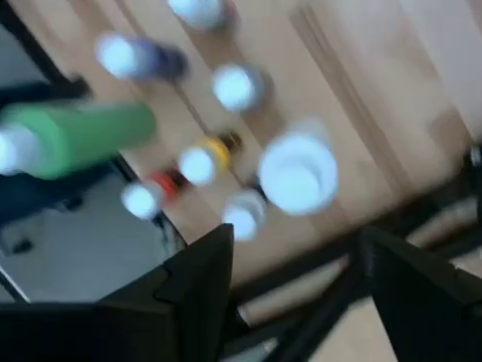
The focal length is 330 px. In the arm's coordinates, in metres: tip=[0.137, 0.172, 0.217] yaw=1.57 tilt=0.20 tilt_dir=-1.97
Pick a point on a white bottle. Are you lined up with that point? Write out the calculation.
White bottle: pixel (298, 164)
Where the gripper would land: (313, 179)
Error right in the image ≈ -0.009 m
Error up in the image ≈ 0.007 m
Image right, in the arm's axes = (cos(yaw), sin(yaw)) = (cos(1.57), sin(1.57)) = (0.001, 1.000)
Image up, in the arm's axes = (-sin(yaw), cos(yaw)) = (-1.000, 0.001)
Move = error right · image right + error up · image up = -0.009 · (0.001, 1.000) + 0.007 · (-1.000, 0.001) = (-0.007, -0.009) m
New position = tip + move = (0.137, 0.172) + (-0.007, -0.009) = (0.130, 0.163) m
Length of the move = √((-0.007)² + (-0.009)²) = 0.011 m
Lined up (within 0.02 m)? 0.011 < 0.02, so yes
